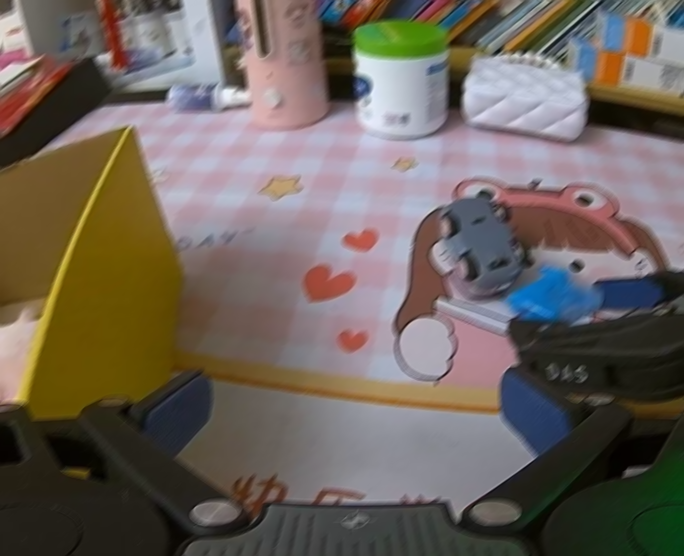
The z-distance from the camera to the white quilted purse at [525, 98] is 40.6 cm.
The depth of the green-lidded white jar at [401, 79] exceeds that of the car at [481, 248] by 13.4 cm.
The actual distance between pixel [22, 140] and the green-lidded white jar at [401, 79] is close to 48.4 cm.
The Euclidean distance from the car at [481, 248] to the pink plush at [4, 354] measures 26.4 cm.
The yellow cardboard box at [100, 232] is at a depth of 19.6 cm.
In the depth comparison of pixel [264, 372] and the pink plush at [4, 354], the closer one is the pink plush at [4, 354].
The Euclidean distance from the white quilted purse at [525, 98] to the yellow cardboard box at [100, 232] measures 38.3 cm.
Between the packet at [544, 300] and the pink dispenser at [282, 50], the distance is 33.7 cm.
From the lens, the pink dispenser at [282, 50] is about 42.6 cm away.
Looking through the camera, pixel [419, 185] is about 39.3 cm away.
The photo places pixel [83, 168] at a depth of 25.9 cm.
